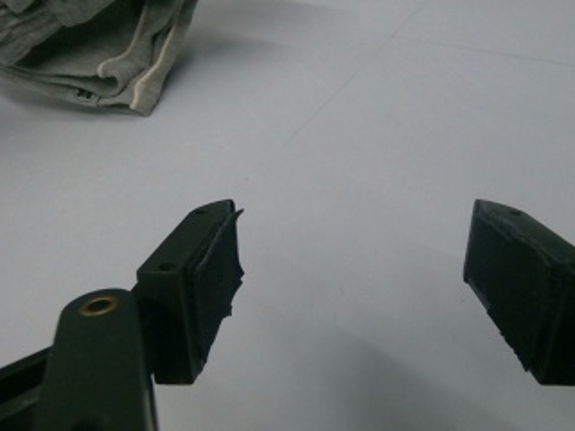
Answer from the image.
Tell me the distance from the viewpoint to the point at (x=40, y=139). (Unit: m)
0.254 m
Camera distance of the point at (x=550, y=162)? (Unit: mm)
171 mm
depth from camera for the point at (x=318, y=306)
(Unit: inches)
5.7 in
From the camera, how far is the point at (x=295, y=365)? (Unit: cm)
13.2 cm
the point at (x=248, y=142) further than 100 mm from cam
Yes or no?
Yes
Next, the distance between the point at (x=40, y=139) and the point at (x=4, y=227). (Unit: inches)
2.9 in
